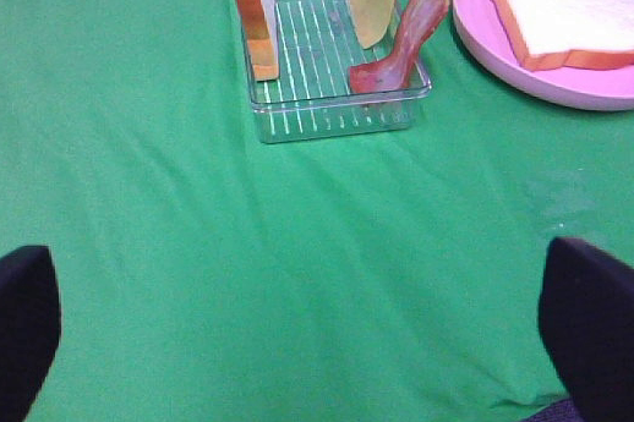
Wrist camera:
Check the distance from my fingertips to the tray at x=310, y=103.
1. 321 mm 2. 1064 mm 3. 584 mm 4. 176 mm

1. 321 mm

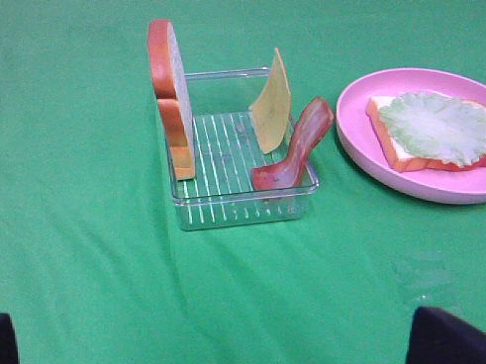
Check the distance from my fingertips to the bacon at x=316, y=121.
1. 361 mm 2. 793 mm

1. 361 mm

